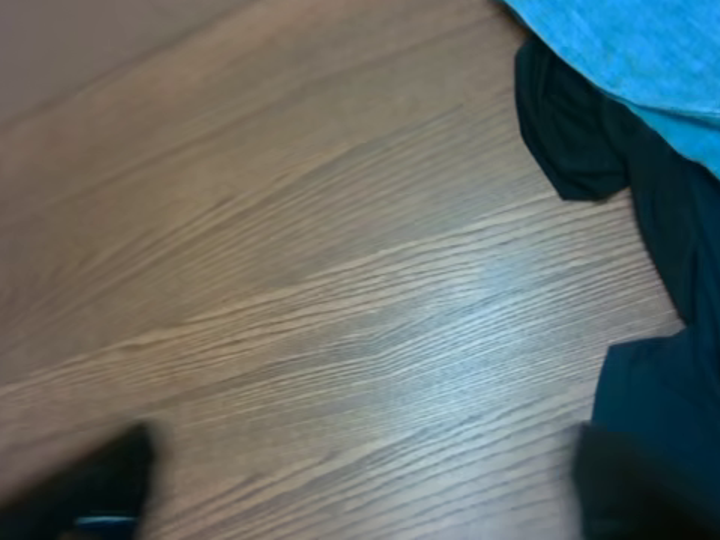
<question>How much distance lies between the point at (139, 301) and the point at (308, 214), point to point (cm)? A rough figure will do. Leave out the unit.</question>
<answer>21</answer>
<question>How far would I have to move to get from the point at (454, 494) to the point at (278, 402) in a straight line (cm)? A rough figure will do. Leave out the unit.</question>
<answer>17</answer>
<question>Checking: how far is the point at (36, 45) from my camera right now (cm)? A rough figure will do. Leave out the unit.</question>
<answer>60</answer>
